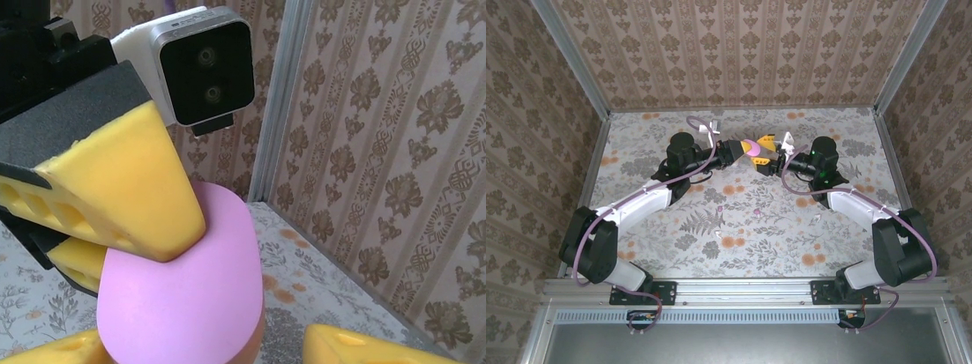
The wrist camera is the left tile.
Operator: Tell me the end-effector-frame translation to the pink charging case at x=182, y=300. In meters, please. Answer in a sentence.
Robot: Move the gripper 0.007 m to the left, 0.021 m up and 0.009 m back.
